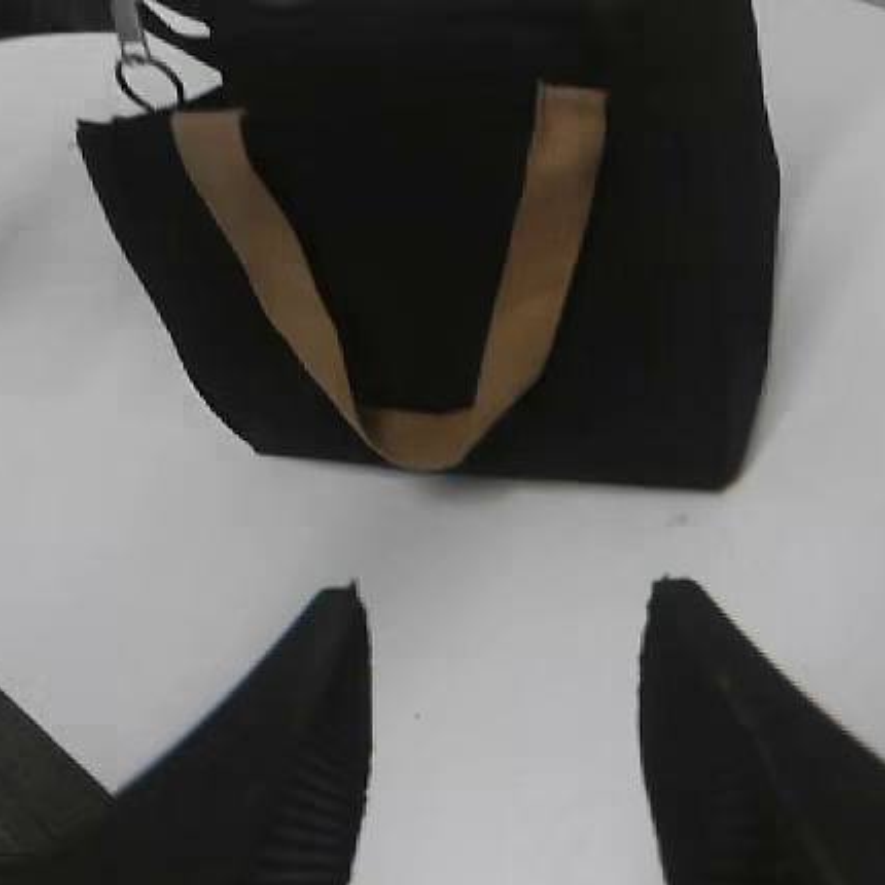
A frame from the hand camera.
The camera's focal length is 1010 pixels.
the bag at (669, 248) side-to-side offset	right: 6.1 cm
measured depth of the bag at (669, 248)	34.9 cm
